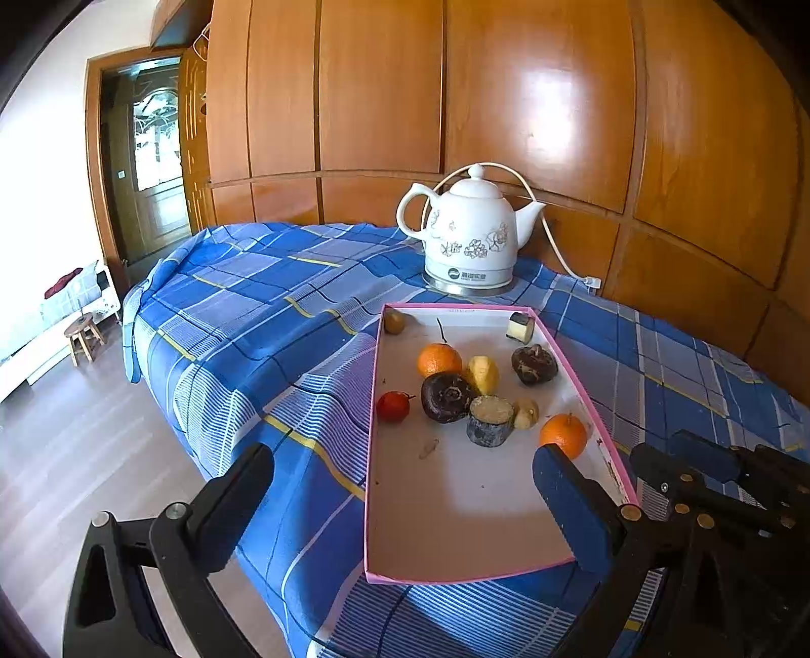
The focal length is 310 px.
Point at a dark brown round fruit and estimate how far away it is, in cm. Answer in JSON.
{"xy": [448, 394], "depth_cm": 25.1}
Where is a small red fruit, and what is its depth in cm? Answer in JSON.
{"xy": [395, 403], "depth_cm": 24.9}
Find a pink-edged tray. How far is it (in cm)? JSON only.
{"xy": [462, 512], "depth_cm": 19.1}
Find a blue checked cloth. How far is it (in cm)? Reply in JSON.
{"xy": [251, 332], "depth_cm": 35.6}
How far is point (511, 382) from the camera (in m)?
0.300
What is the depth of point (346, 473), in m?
0.220
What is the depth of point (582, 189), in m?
0.441
